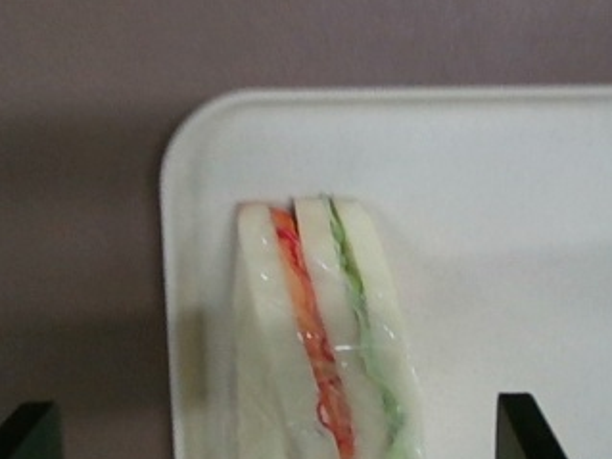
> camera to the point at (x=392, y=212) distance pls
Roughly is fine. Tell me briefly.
The depth of the point at (x=392, y=212) is 0.28 m.
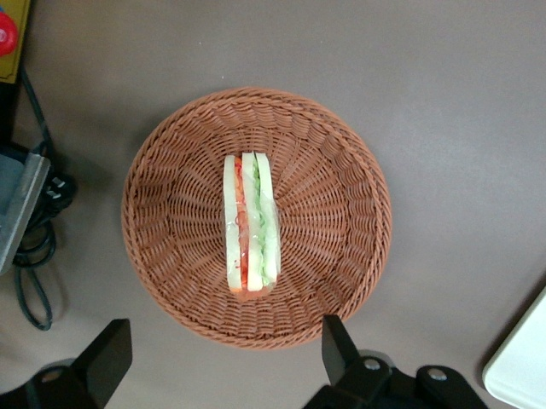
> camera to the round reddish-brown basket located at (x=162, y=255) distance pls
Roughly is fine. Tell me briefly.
The depth of the round reddish-brown basket located at (x=162, y=255) is 0.40 m.
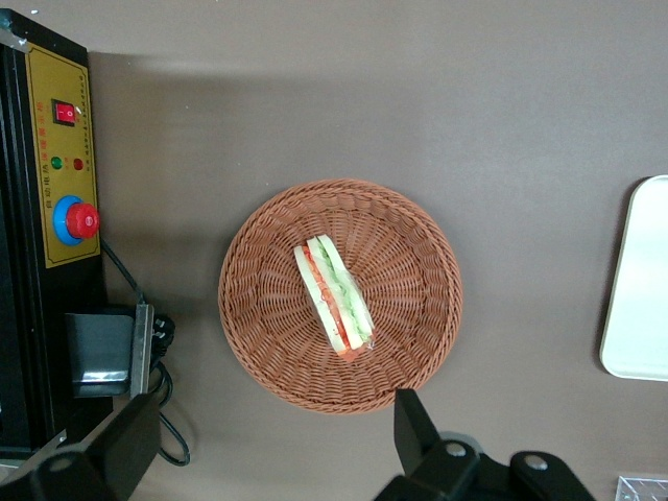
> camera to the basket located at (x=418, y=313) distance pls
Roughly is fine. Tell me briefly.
The depth of the basket located at (x=418, y=313) is 0.53 m.
